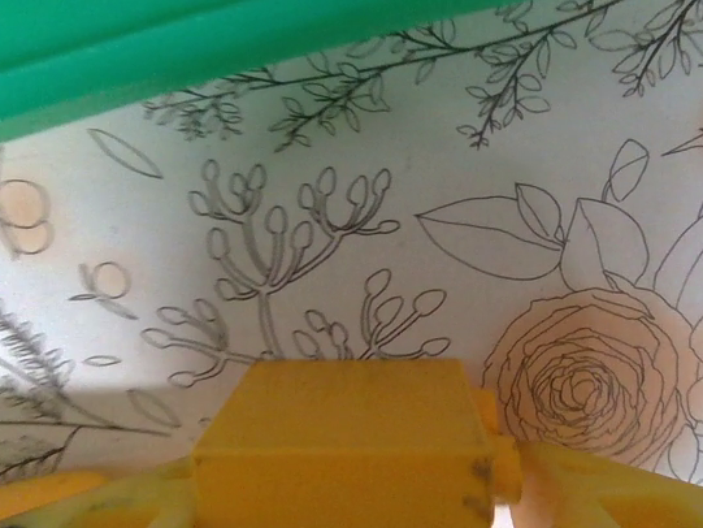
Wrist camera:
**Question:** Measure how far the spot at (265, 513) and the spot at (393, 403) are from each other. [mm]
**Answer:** 23 mm

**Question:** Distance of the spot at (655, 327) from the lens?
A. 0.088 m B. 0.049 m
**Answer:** A

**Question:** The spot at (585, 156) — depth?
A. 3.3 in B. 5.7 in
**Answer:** A

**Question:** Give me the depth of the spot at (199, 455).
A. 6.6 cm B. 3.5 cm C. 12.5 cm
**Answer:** A

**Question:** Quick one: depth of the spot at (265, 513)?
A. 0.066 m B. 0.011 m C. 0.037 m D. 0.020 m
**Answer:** A

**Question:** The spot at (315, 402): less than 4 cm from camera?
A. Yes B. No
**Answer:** B

